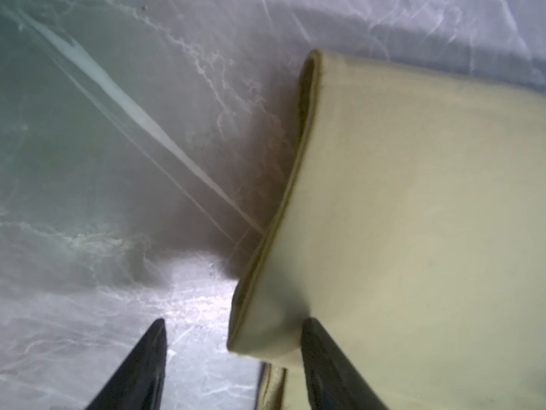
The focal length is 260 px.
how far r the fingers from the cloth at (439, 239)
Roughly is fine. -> 9 centimeters
